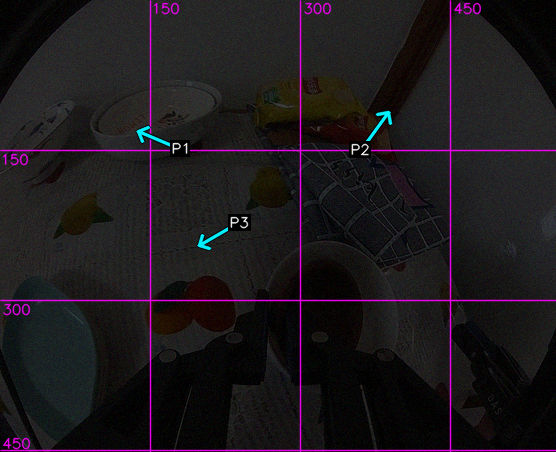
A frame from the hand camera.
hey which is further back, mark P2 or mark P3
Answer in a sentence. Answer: Mark P2 is the more distant one.
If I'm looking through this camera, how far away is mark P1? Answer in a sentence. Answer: I'd estimate 9.9 inches.
